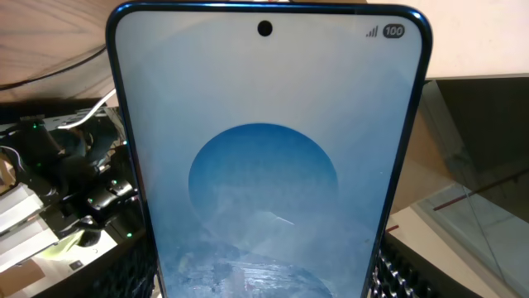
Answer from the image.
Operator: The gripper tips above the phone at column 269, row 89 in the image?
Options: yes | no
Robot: no
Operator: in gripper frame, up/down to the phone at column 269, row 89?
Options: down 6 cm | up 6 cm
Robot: up 6 cm
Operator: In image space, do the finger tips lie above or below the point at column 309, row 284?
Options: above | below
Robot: above
